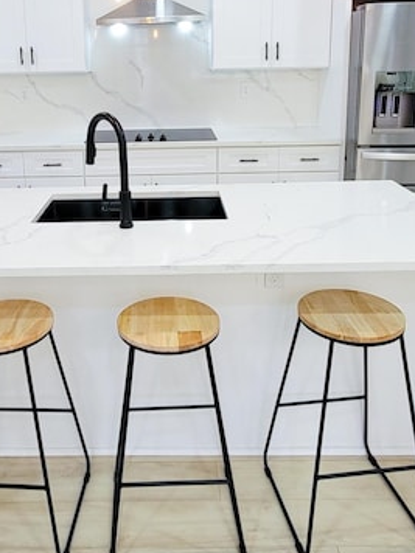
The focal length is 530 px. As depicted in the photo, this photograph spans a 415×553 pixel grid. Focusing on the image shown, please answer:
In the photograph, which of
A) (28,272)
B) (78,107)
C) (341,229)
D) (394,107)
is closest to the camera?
(28,272)

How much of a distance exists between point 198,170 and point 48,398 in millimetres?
1923

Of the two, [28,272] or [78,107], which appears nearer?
[28,272]

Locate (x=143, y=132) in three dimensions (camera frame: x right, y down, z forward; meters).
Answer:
(-0.48, -1.10, 3.81)

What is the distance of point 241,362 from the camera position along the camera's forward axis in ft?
6.66

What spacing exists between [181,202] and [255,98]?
207 centimetres

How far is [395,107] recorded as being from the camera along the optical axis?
126 inches

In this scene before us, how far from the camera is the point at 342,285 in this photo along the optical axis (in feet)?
6.44

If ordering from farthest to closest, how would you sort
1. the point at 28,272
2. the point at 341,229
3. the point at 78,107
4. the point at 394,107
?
the point at 78,107 > the point at 394,107 > the point at 341,229 > the point at 28,272

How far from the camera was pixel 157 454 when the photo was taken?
2.16 metres

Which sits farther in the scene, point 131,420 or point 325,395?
point 131,420

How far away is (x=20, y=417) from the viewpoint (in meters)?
2.07

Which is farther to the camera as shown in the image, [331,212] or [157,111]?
[157,111]

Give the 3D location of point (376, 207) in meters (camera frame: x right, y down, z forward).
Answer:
(0.64, -0.29, 2.06)

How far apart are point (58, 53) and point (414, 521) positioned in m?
3.17

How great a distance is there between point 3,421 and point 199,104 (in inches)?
105

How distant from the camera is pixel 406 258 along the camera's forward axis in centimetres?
162

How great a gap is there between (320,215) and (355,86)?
1662 mm

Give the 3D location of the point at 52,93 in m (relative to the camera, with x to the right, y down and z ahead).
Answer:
(-1.20, -1.41, 3.77)

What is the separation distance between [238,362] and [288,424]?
12.7 inches

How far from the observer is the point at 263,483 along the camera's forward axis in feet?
6.76

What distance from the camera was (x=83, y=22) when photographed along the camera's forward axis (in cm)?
329

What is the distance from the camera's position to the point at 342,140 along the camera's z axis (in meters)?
3.42
